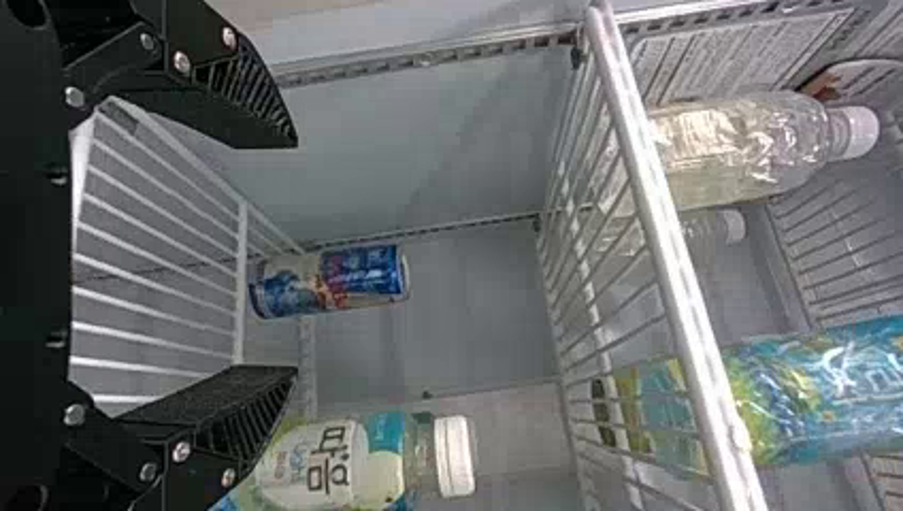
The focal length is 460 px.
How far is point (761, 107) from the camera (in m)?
0.247
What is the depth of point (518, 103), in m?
0.341
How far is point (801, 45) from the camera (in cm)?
32.0
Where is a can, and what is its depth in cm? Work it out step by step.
Pixel: (314, 282)
Edge pixels: (249, 290), (406, 272)
Size in pixels = √((406 - 249)² + (290 - 272)²) = 158 px
Actual size ≈ 13.4 cm
Distance from the camera = focal length · actual size / size in pixels = 460 · 13.4 / 158 = 39.0 cm
